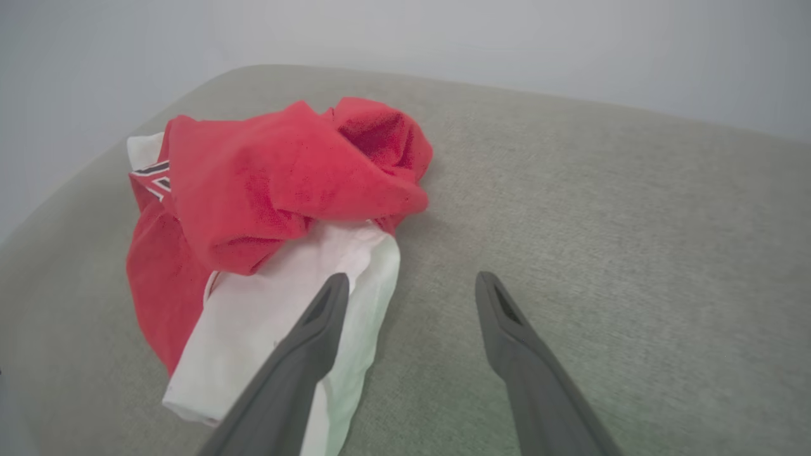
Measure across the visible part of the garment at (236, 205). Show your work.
True size: about 20.2 cm
Edge pixels: (127, 274), (390, 108)
Size in the image = sqrt((390 - 127)^2 + (274 - 108)^2) = 311 px
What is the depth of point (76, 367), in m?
0.228
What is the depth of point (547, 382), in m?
0.069
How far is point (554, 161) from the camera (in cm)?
24.4
